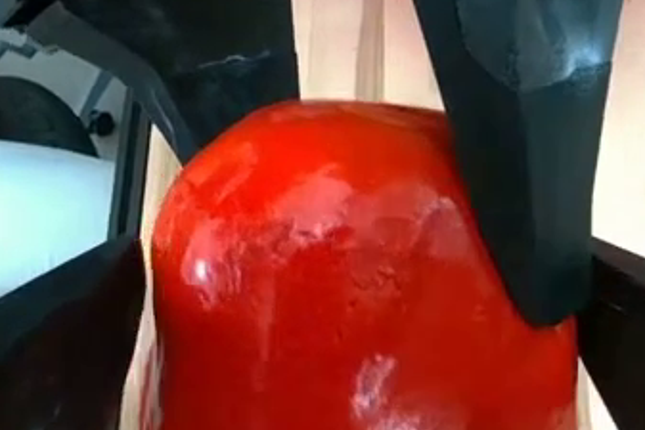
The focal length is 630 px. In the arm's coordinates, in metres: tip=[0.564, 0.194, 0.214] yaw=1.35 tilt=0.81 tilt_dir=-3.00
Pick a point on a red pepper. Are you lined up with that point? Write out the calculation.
Red pepper: at (356, 377)
Going straight down, the gripper lands at: (471, 354)
Error right in the image ≈ 0.003 m
Error up in the image ≈ -0.020 m
Image right, in the arm's axes = (cos(yaw), sin(yaw)) = (cos(1.35), sin(1.35)) = (0.219, 0.976)
Image up, in the arm's axes = (-sin(yaw), cos(yaw)) = (-0.976, 0.219)
Move = error right × image right + error up × image up = 0.003 × (0.219, 0.976) + (-0.020) × (-0.976, 0.219) = (0.020, -0.001) m
New position = tip + move = (0.564, 0.194) + (0.020, -0.001) = (0.584, 0.193) m
Distance to move = √(0.020² + (-0.001)²) = 0.02002 m
Lined up (within 0.02 m)? 0.02002 ≥ 0.02, so no
